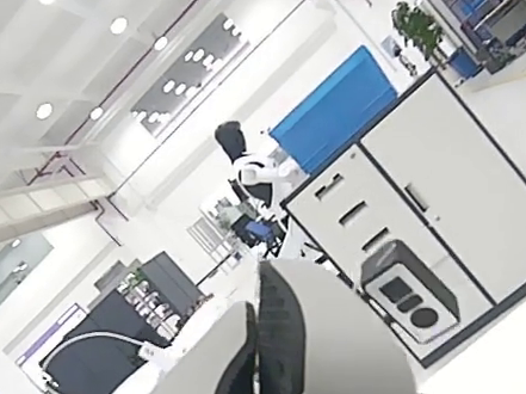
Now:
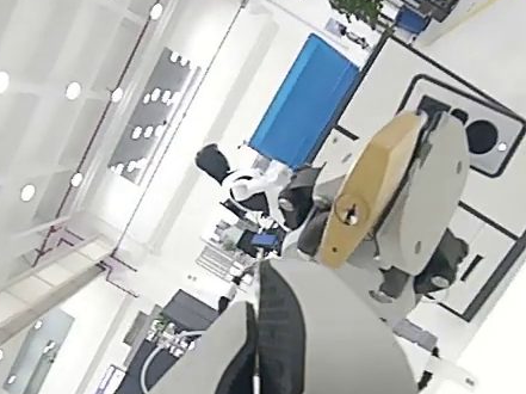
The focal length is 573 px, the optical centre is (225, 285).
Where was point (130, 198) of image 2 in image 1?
[143, 148]
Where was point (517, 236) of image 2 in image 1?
[495, 302]
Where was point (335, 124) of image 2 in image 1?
[358, 141]
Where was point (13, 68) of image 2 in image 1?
out of view
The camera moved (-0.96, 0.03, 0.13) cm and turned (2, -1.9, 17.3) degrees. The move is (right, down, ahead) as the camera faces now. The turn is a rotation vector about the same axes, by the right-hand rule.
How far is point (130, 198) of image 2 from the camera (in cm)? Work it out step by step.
In image 1: (143, 148)
Lens distortion: small
Without the rotation = (143, 148) rotated by (-2, 1.9, -17.3) degrees = (129, 197)
Disparity in x = 129 - 130 = -1 px, too small to triangulate
Estimated depth ≈ 628.0 cm
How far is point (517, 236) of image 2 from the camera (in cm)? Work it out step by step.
In image 1: (495, 302)
Lens distortion: small
Without the rotation = (495, 302) rotated by (-2, 1.9, -17.3) degrees = (514, 237)
Disparity in x = 514 - 517 = -3 px, too small to triangulate
Estimated depth ≈ 180.3 cm
